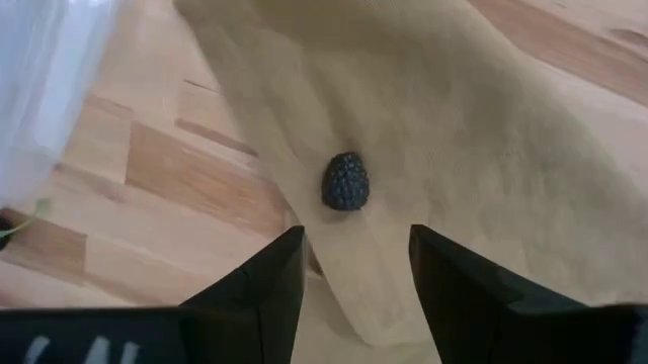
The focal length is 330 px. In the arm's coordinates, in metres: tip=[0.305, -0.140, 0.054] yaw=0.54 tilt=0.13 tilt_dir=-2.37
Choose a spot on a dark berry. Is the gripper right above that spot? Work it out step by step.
Dark berry: pixel (345, 182)
Where the gripper would land: (366, 185)
Error right in the picture ≈ -0.010 m
Error up in the picture ≈ 0.001 m
Picture right, in the arm's axes = (cos(yaw), sin(yaw)) = (cos(0.54), sin(0.54)) = (0.858, 0.514)
Picture up, in the arm's axes = (-sin(yaw), cos(yaw)) = (-0.514, 0.858)
Move = error right × picture right + error up × picture up = -0.010 × (0.858, 0.514) + 0.001 × (-0.514, 0.858) = (-0.009, -0.004) m
New position = tip + move = (0.305, -0.140) + (-0.009, -0.004) = (0.296, -0.144) m
Length of the move = √((-0.009)² + (-0.004)²) = 0.010 m
Lined up (within 0.02 m)? 0.010 < 0.02, so yes
